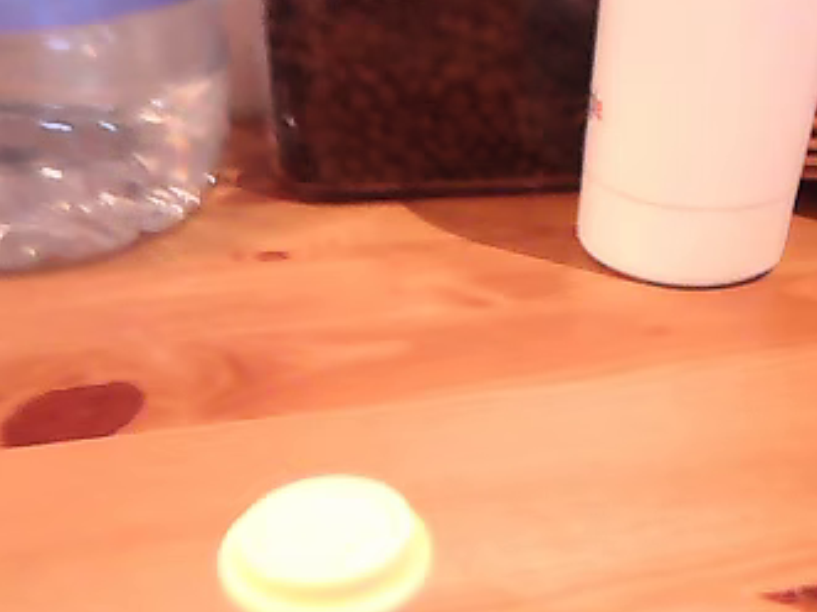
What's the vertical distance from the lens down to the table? It's 164 mm up.
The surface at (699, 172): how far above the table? It's 39 mm up.
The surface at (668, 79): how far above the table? Its height is 64 mm.
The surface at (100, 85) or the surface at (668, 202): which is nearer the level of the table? It's the surface at (668, 202).
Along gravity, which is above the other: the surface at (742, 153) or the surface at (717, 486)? It's the surface at (742, 153).
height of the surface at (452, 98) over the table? Its height is 37 mm.
